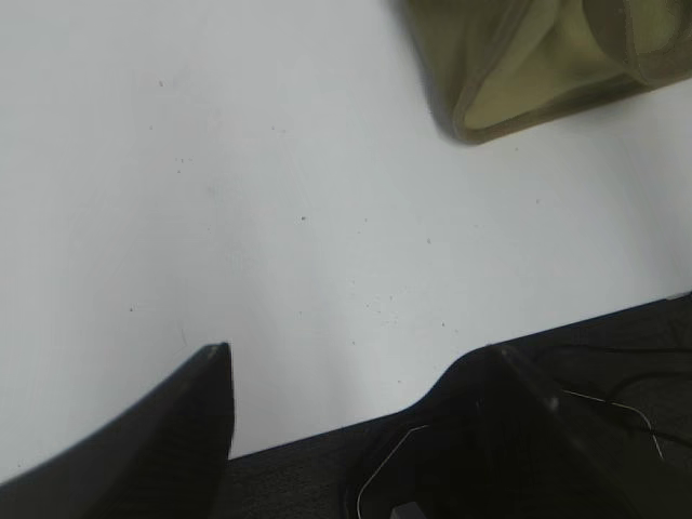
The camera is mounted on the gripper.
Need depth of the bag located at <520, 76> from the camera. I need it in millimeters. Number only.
324
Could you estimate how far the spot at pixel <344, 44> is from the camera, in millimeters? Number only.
387
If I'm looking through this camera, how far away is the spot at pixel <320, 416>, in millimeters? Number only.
320
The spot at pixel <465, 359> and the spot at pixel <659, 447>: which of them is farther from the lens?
spot at pixel <659, 447>
